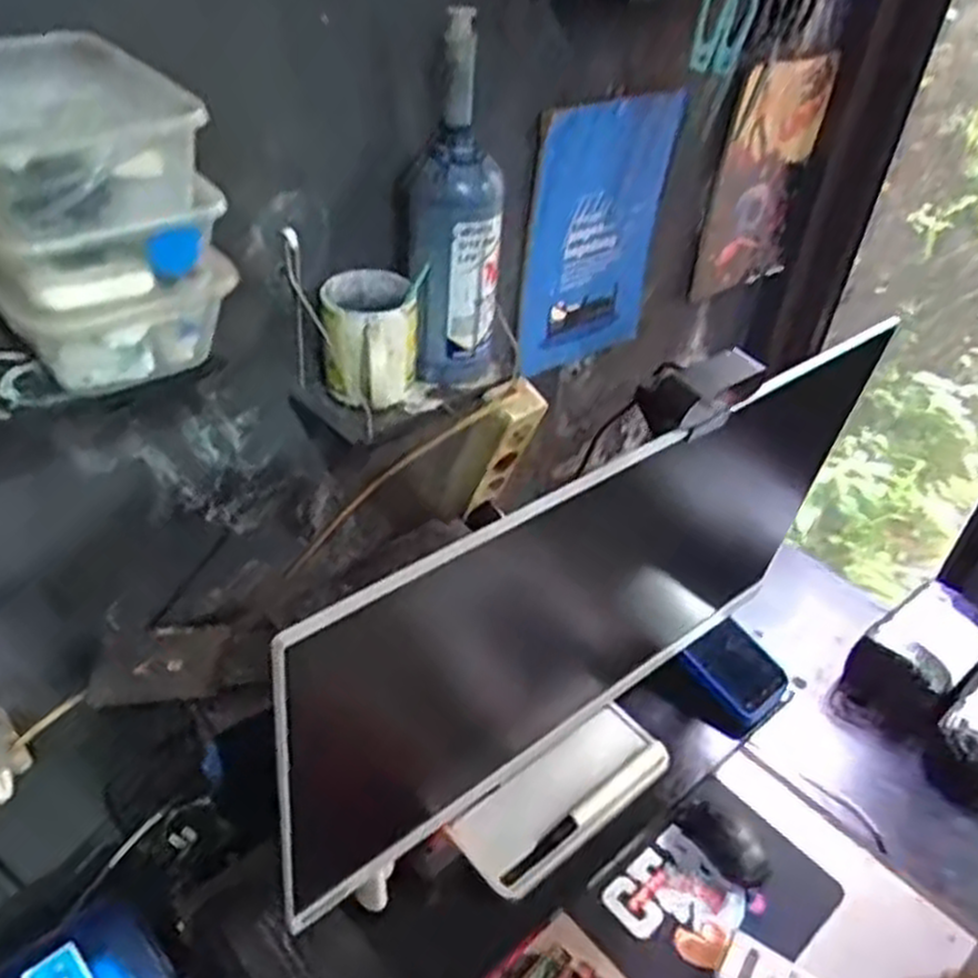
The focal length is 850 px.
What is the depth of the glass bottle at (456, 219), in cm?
73.2
